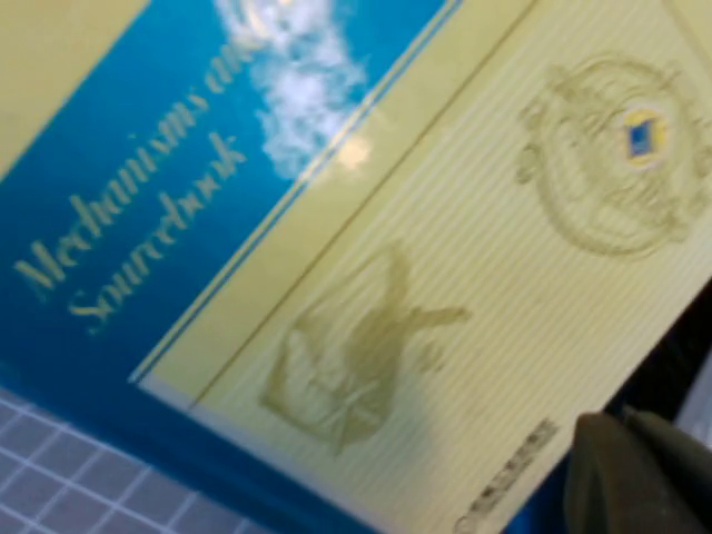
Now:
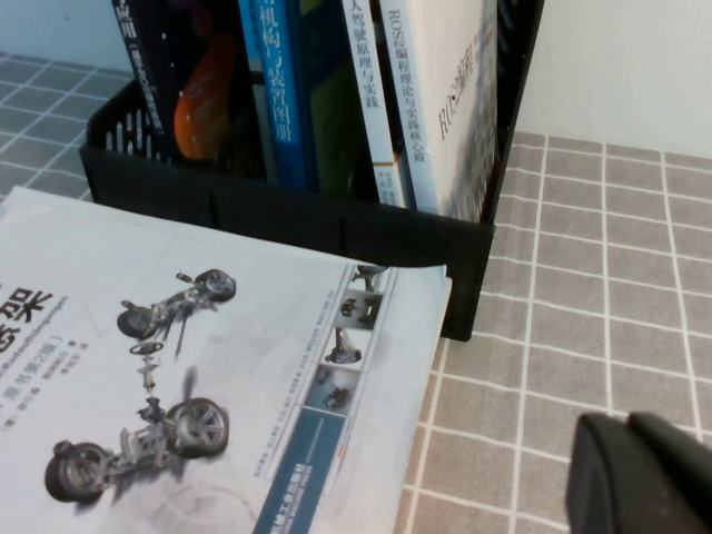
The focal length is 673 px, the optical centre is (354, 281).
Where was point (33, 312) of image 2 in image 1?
out of view
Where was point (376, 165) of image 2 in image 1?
out of view
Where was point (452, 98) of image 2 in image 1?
out of view
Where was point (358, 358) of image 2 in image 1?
out of view
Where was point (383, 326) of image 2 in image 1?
out of view
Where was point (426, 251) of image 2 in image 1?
out of view
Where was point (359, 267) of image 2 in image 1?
out of view
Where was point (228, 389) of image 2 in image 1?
out of view
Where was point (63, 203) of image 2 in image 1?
out of view
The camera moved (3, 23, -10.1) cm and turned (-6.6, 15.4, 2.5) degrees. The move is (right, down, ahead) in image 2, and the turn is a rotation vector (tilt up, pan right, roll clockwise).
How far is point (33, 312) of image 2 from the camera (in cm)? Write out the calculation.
Match in image 1: out of view, so can't triangulate
Depth ~ 34.8 cm
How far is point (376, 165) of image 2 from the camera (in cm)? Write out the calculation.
Match in image 1: out of view, so can't triangulate
Depth ~ 36.7 cm
